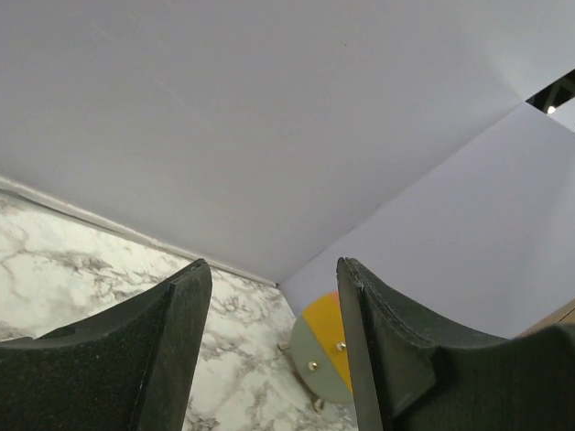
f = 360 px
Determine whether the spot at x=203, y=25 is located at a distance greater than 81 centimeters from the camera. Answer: No.
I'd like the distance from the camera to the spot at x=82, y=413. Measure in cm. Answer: 6.0 centimeters.
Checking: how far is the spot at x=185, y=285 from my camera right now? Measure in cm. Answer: 11.2 centimeters.
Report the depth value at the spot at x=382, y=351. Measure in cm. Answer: 8.0 centimeters.
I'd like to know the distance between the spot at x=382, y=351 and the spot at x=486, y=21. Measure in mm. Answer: 859 millimeters.
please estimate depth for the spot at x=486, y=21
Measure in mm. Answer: 722 millimeters.
